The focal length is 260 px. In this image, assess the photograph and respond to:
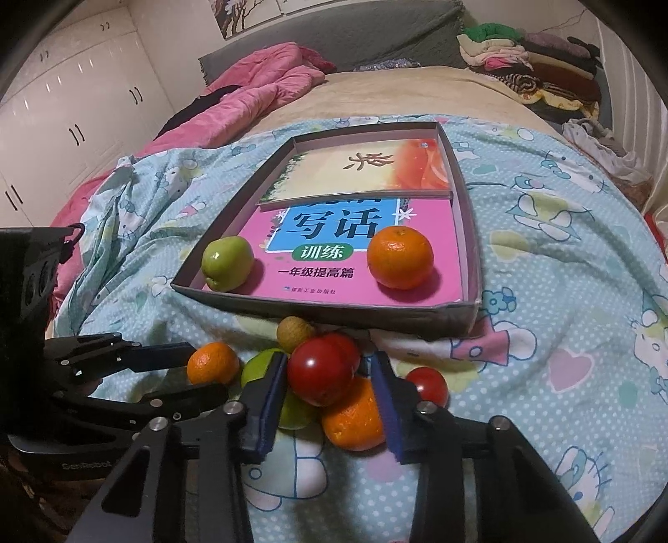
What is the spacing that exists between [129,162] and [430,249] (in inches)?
21.94

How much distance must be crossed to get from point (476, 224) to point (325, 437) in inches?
7.62

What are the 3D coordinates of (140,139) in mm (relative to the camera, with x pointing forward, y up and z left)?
(1633, 1494, 1852)

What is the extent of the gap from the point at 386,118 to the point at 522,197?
0.308 m

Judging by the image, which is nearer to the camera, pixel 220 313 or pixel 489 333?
pixel 489 333

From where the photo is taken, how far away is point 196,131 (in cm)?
49.2

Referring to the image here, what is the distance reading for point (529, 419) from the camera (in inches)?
3.76

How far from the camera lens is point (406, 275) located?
0.466 feet

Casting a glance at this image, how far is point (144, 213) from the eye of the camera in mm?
344

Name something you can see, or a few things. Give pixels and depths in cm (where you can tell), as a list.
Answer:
- orange (355, 416): 11.0 cm
- box (467, 218): 15.5 cm
- pink quilt (259, 79): 106.6 cm
- blue patterned bedsheet (563, 258)
- red tomato (319, 371): 10.6 cm

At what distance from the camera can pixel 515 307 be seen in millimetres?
136

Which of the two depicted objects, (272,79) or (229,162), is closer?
(229,162)

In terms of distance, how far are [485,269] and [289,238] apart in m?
0.164

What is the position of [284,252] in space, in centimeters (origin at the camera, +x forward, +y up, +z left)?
(21.6, 3.5, 4.0)

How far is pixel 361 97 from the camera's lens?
57.6 centimetres

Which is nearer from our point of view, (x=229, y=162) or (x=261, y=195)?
(x=261, y=195)

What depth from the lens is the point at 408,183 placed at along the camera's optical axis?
0.724 ft

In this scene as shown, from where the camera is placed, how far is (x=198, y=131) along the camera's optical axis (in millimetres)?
491
